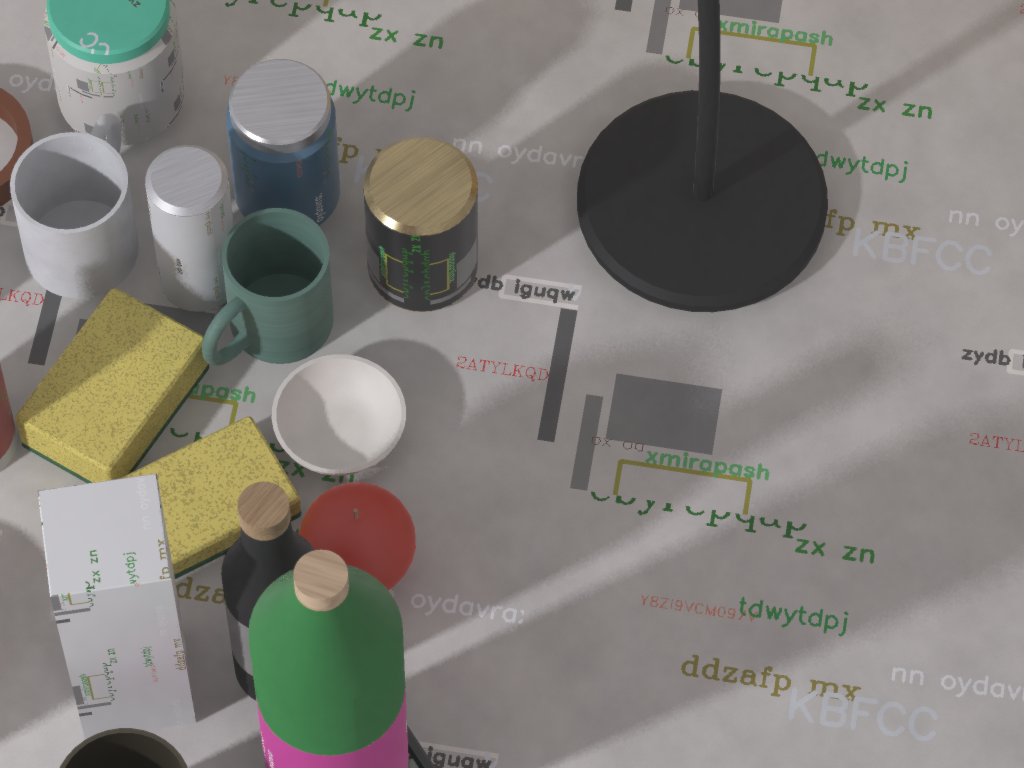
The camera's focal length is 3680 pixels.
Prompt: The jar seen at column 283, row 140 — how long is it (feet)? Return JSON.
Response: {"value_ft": 0.3}

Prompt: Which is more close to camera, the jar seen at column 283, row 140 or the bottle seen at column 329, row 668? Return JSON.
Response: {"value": "bottle"}

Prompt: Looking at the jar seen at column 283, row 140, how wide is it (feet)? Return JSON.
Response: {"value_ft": 0.2}

